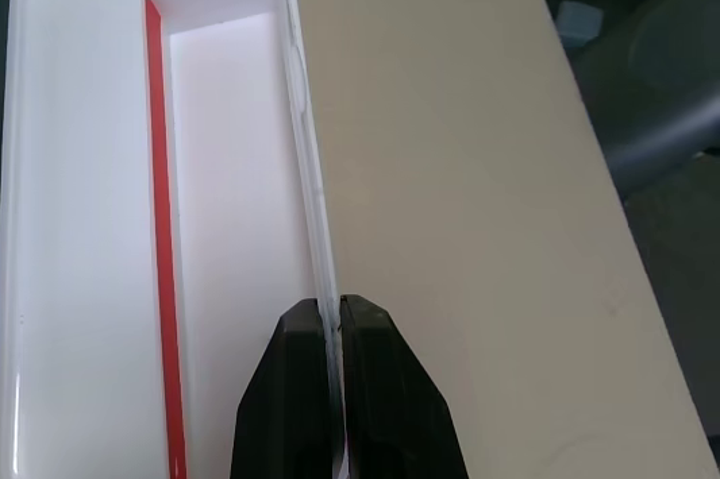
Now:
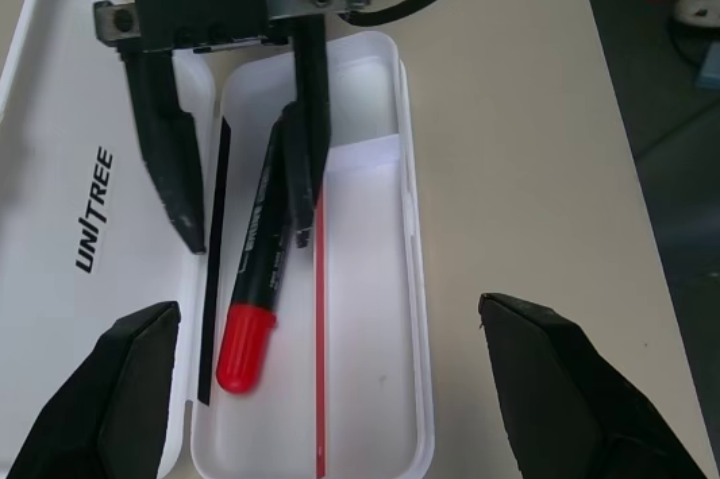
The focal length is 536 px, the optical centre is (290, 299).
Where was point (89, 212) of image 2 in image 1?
out of view
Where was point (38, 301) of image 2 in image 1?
out of view
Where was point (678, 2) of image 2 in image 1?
out of view
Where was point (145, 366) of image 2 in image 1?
on the gripper
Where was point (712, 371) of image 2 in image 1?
hidden
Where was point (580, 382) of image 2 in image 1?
on the gripper
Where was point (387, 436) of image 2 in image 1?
hidden
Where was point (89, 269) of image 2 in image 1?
out of view
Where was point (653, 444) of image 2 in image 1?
on the gripper
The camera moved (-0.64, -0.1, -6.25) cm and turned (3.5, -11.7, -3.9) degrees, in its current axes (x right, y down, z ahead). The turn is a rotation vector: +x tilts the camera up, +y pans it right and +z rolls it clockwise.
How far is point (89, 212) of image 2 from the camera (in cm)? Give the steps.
Match in image 1: out of view, so can't triangulate
Depth by eye ≈ 20.0 cm
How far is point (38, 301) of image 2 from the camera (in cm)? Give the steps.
Match in image 1: out of view, so can't triangulate
Depth by eye ≈ 17.8 cm
